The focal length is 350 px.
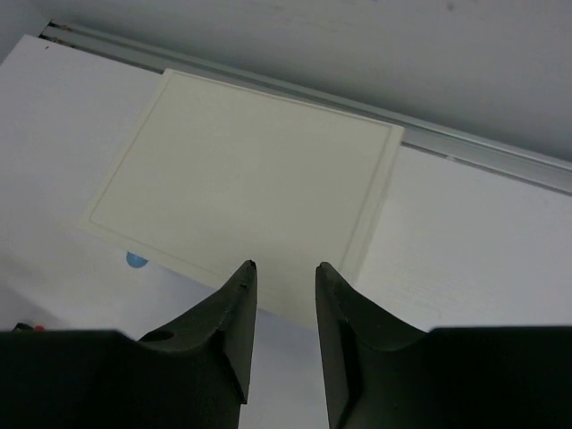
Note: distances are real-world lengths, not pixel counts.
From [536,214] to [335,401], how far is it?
0.405 meters

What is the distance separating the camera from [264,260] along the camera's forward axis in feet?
0.849

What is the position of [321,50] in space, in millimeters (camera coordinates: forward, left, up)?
(459, -38, 221)

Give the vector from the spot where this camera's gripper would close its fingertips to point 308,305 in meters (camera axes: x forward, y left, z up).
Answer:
(0.094, -0.014, -0.038)

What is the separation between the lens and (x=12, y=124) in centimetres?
55.9

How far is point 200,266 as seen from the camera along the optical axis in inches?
10.41

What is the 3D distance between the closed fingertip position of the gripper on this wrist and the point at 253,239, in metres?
0.120

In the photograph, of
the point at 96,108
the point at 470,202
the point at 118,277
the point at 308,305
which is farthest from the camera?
the point at 96,108

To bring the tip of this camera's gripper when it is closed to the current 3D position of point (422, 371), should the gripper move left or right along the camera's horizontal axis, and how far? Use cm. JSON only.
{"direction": "right", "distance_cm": 1.9}

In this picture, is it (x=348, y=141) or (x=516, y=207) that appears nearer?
(x=348, y=141)

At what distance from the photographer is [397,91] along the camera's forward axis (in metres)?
0.466

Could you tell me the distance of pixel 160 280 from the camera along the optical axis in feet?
1.427

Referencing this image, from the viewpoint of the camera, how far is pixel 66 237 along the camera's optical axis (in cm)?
47.5

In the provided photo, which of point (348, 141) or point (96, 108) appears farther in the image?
point (96, 108)

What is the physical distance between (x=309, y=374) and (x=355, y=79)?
0.379 meters

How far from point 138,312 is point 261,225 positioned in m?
0.251

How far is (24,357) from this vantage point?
0.105 feet

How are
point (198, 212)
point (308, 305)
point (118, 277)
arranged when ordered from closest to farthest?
point (308, 305) → point (198, 212) → point (118, 277)

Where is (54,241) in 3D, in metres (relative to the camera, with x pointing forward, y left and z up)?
(0.476, 0.326, -0.031)

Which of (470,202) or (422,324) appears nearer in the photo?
(422,324)

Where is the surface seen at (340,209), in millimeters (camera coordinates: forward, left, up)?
(264, -36, 7)

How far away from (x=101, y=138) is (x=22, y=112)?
0.547ft

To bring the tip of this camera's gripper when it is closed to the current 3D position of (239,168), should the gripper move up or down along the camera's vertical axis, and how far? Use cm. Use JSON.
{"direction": "up", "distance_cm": 6.3}

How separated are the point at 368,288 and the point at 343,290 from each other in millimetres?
300

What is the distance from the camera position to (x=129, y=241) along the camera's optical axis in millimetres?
280

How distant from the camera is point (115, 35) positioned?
0.615m

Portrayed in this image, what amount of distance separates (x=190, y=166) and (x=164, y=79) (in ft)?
0.335
